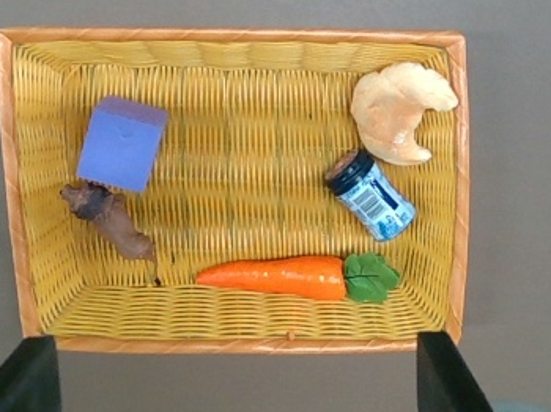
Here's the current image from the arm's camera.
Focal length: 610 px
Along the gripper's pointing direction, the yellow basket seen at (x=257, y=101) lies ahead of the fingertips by 416 millimetres.
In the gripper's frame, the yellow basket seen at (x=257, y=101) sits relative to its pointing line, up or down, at 30 millimetres up.
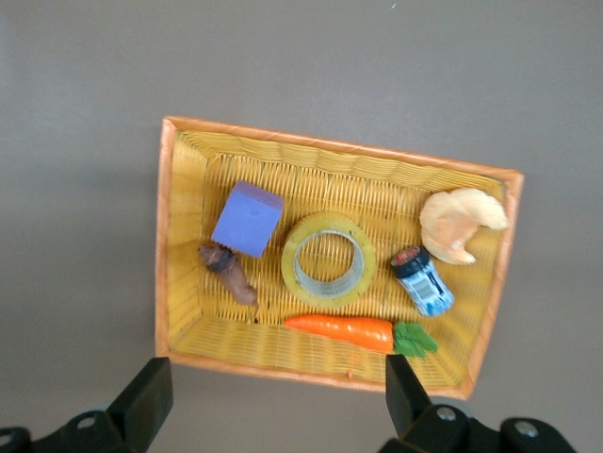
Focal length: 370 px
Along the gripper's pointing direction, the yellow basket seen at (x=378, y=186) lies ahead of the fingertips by 301 millimetres.
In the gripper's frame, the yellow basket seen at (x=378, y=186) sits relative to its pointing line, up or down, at 77 millimetres up.
